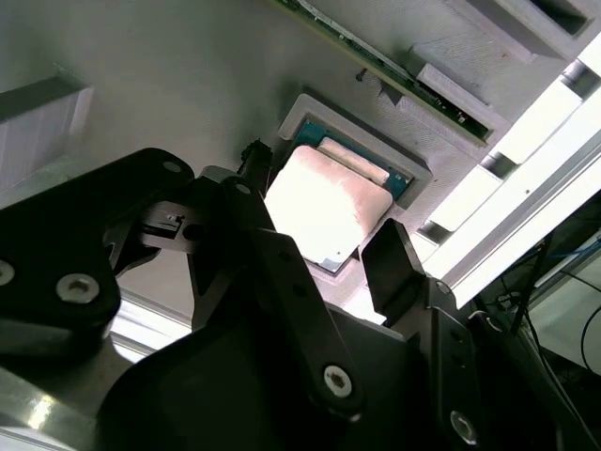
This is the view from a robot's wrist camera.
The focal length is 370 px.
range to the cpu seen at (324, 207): 14.3 cm
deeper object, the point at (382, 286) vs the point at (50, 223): the point at (382, 286)
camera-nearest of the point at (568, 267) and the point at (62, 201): the point at (62, 201)
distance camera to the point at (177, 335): 21.9 cm
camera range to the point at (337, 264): 16.0 cm
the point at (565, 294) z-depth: 108.5 cm
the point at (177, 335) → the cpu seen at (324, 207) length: 13.4 cm
